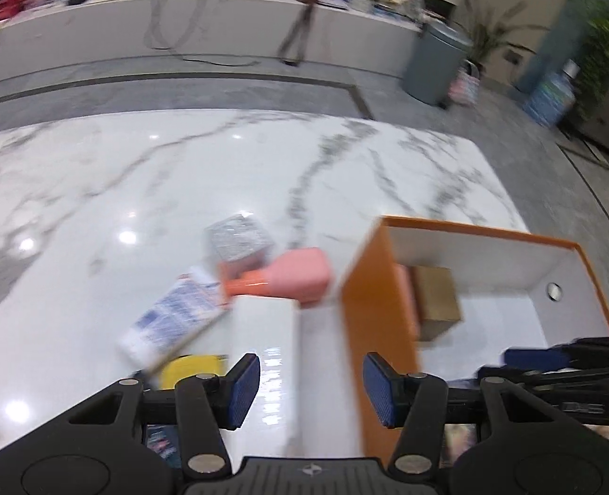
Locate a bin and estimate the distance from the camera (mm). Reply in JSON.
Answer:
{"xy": [436, 64], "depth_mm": 1419}

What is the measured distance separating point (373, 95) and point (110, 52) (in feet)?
4.052

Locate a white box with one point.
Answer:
(264, 354)

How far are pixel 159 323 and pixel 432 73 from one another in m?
1.658

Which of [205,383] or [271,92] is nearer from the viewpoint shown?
[205,383]

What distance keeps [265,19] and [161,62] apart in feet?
1.628

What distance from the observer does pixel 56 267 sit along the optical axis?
11.87 inches

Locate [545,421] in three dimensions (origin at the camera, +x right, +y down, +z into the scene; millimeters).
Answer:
(59, 41, 63)

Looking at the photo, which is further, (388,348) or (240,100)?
(240,100)

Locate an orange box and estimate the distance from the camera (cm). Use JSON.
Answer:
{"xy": [363, 302], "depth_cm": 29.0}

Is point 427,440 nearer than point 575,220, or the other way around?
point 427,440

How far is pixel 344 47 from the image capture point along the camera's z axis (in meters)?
1.511

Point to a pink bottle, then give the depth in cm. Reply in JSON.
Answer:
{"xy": [290, 276], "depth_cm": 31.1}

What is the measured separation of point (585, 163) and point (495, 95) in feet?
2.831

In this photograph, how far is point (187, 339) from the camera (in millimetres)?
286

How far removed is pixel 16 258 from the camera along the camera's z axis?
0.293 meters

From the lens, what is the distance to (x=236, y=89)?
1276mm

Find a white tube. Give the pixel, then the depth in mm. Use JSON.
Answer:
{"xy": [172, 314], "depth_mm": 285}

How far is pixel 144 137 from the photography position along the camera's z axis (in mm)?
436

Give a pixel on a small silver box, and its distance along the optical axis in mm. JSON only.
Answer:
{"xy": [236, 241], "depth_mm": 312}

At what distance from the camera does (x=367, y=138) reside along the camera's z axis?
1.754ft

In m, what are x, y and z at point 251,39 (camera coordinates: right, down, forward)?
(-0.245, -0.959, 1.403)

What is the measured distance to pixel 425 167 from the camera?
0.529m
